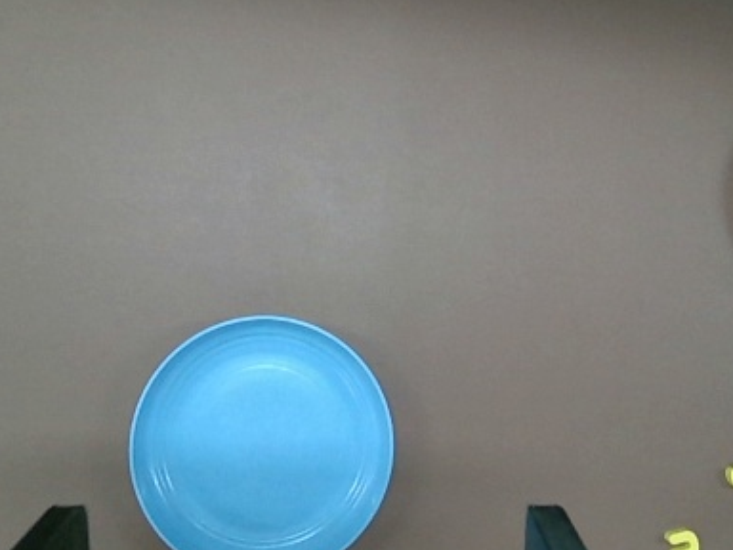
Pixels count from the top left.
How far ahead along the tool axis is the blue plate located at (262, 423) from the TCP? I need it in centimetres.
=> 40.1 centimetres
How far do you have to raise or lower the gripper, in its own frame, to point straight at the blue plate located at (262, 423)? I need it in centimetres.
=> 11.4 centimetres down
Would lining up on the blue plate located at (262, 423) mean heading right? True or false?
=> False
